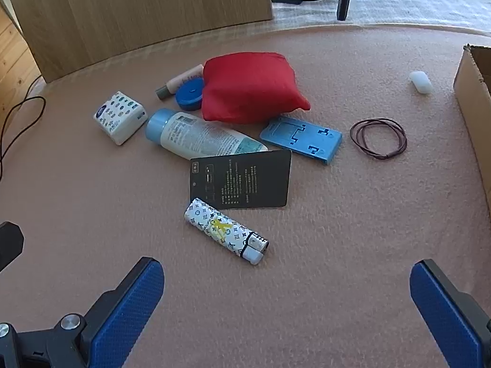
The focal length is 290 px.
> Am I right that the card at [246, 179] is wider than 20mm?
a) No
b) Yes
b)
> Give an estimate of the distance between the card at [246, 179] and the bottle at [191, 136].
a) 74mm
b) 157mm
a)
> Depth reading at the card at [246, 179]?
a) 373mm
b) 254mm
b)
